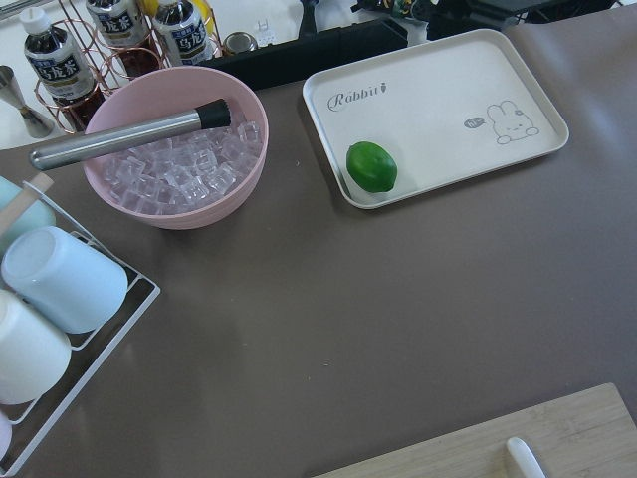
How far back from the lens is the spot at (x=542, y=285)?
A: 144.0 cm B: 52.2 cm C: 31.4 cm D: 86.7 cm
B: 52.2 cm
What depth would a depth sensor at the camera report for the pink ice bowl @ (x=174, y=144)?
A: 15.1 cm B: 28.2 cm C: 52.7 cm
C: 52.7 cm
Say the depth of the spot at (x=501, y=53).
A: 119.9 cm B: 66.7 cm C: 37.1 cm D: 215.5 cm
B: 66.7 cm
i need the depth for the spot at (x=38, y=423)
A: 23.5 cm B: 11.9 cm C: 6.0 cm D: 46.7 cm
D: 46.7 cm
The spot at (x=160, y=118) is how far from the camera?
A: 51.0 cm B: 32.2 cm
A: 51.0 cm
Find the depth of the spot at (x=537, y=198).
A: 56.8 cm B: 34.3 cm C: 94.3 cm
A: 56.8 cm
